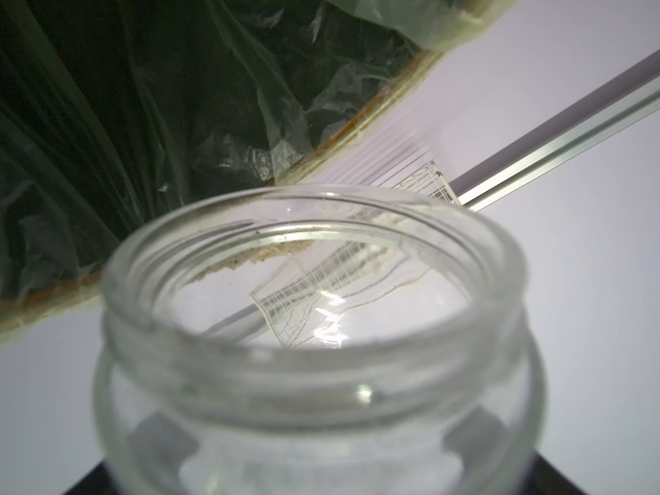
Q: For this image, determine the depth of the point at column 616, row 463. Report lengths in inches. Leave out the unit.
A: 16.4
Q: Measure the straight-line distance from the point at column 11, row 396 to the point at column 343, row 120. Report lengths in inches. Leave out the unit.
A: 25.8
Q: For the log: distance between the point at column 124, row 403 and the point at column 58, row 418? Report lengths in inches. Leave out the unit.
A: 24.7
